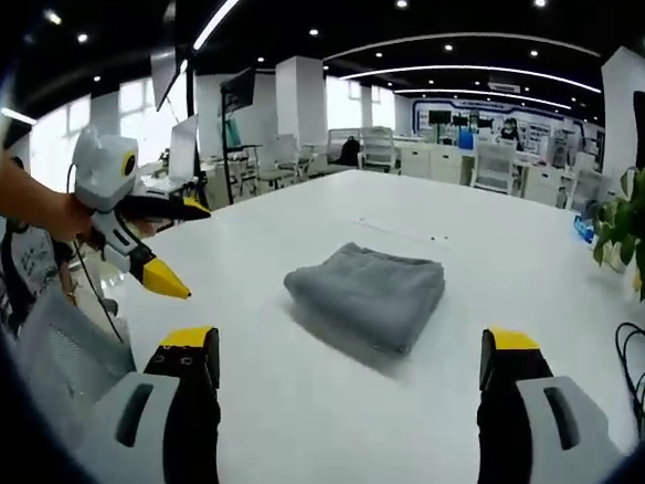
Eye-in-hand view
Q: Estimate the distance from the camera to pixel (399, 210). Answer in cm. Roughly is fine. Spell it out.
A: Sixty-six centimetres.
Q: Can you tell me whether pixel (453, 45) or pixel (225, 324) is closer to the camera?
A: Pixel (225, 324).
Q: Find the depth of pixel (226, 385). Answer in cm. Roughly is fine. Spell it out.
A: Twenty-two centimetres.
Q: Pixel (377, 219) is it farther from camera than pixel (384, 102)?
A: No.
Q: Report the depth value at pixel (312, 368). Answer in cm. Roughly is fine. Spell it out.
A: Twenty-four centimetres.
